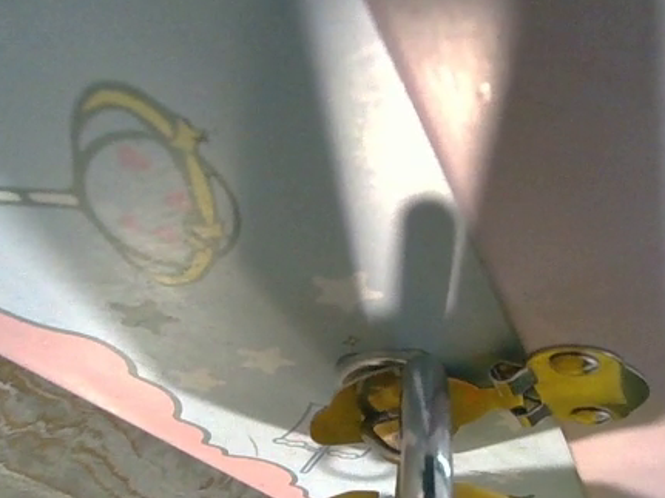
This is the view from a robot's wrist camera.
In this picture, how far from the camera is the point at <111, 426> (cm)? I'd estimate 14.7 cm.
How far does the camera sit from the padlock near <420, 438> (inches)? I'd say 2.4 in.
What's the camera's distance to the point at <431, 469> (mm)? The depth is 59 mm.
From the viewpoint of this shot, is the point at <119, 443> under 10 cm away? no
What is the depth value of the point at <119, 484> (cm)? It's about 15.0 cm away.
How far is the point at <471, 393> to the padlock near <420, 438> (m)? About 0.013 m, straight-line.
